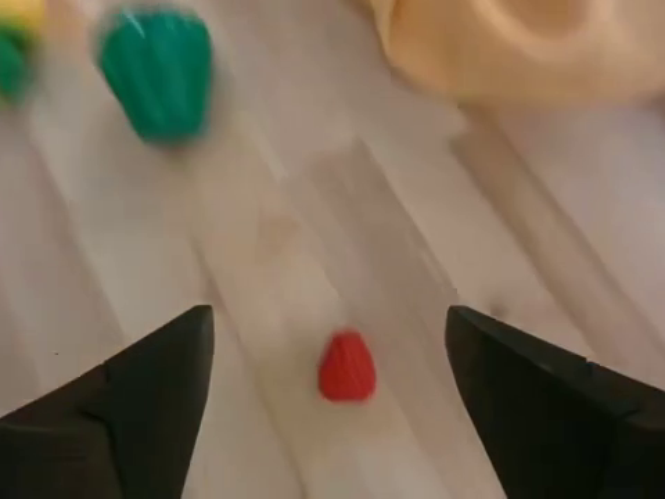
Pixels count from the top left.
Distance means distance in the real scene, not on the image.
The distance separating pixel (628, 232) and pixel (498, 47) is roughly 4 inches.
Pixel (389, 343) lies at roughly 7 inches from the camera.
Between pixel (150, 466) and pixel (33, 247), the one that comes first in depth is pixel (150, 466).
From the viewpoint of this photo, pixel (119, 322) is 8 inches away.
The depth of pixel (498, 47) is 7 inches.
